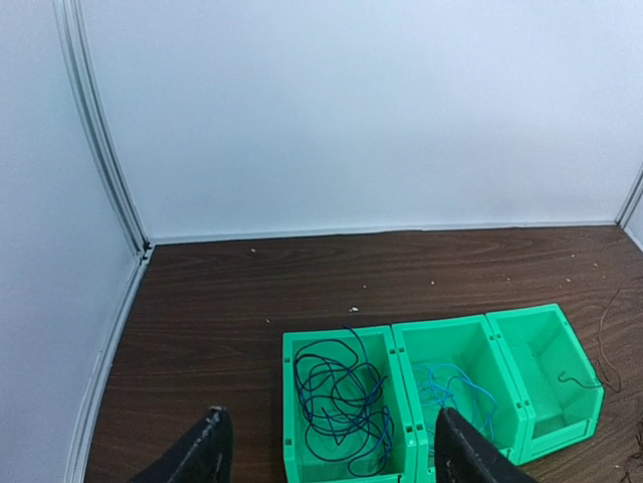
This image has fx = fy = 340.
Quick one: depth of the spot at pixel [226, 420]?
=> 8.9 cm
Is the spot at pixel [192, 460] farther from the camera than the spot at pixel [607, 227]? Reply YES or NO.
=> NO
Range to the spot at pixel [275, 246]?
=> 59.4 cm
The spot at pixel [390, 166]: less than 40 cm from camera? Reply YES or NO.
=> NO
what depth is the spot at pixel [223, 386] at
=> 39.1 cm
